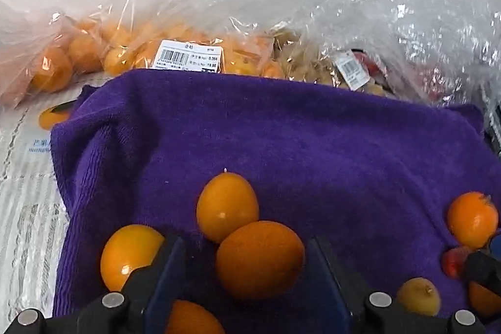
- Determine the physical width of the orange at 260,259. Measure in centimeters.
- roughly 3.9 centimeters
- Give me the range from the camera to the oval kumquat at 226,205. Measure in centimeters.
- 14.3 centimeters or so.
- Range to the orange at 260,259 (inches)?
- Approximately 4.5 inches.
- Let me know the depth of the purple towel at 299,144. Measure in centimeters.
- Depth: 22.5 centimeters.
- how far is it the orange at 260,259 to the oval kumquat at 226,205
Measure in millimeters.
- roughly 36 millimeters
